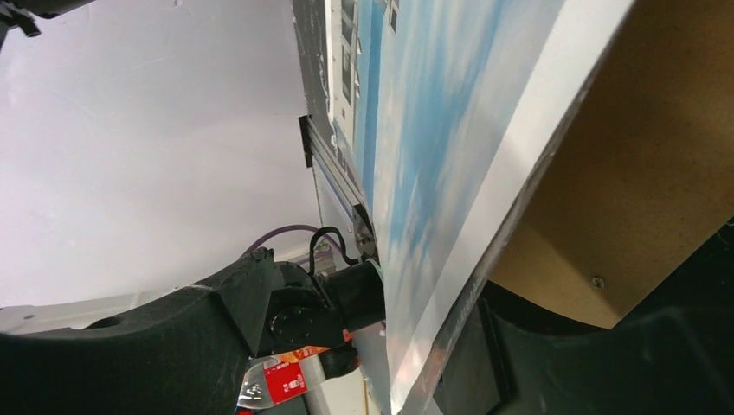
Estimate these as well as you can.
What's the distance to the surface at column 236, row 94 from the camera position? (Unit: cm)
The depth is 50.4 centimeters.
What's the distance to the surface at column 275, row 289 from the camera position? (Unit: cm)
The depth is 32.1 centimeters.
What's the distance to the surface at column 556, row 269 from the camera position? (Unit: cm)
The depth is 15.4 centimeters.
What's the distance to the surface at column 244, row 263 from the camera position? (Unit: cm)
The depth is 12.1 centimeters.
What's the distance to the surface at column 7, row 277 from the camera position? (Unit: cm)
The depth is 53.8 centimeters.
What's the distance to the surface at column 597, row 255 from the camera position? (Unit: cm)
The depth is 13.3 centimeters.
